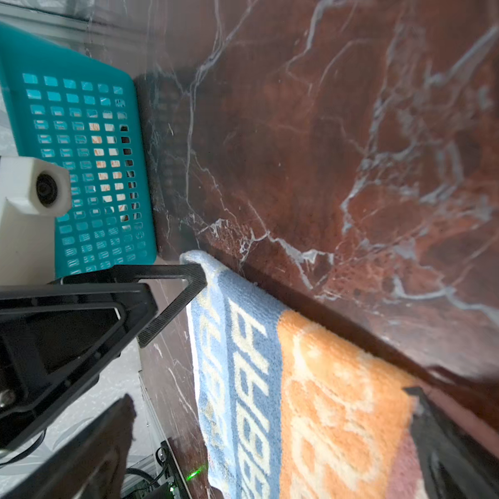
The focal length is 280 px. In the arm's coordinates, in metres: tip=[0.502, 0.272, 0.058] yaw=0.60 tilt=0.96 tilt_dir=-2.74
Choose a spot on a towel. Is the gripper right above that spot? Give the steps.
Towel: at (305, 406)
Spot straight below the gripper: (337, 367)
Gap right in the image: about -0.017 m
Gap up in the image: about -0.032 m
Image right, in the arm's axes = (cos(yaw), sin(yaw)) = (cos(0.60), sin(0.60)) = (0.825, 0.565)
Image up, in the arm's axes = (-sin(yaw), cos(yaw)) = (-0.565, 0.825)
Move = gap right * image right + gap up * image up = -0.017 * (0.825, 0.565) + (-0.032) * (-0.565, 0.825) = (0.004, -0.036) m
Target = tip + move = (0.502, 0.272) + (0.004, -0.036) = (0.506, 0.236) m
Length of the move = sqrt(0.004^2 + (-0.036)^2) = 0.036 m
Lined up (within 0.02 m)? 0.036 >= 0.02, so no
